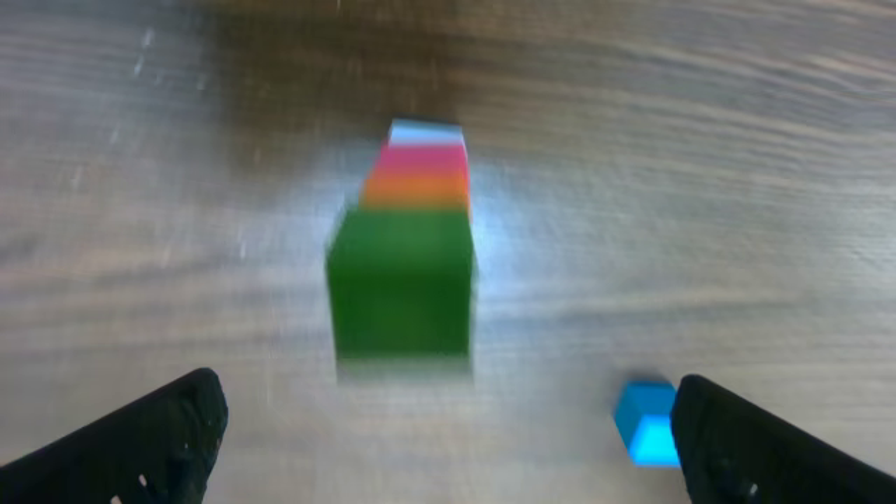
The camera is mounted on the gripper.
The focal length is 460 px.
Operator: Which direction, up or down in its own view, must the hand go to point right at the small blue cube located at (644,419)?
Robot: down
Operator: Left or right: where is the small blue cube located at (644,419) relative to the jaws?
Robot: right
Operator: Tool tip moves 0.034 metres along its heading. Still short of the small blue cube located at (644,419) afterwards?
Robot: yes
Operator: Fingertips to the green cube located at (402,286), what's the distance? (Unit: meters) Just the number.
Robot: 0.032
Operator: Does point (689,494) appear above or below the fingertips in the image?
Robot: below
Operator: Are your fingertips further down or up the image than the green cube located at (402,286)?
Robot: down
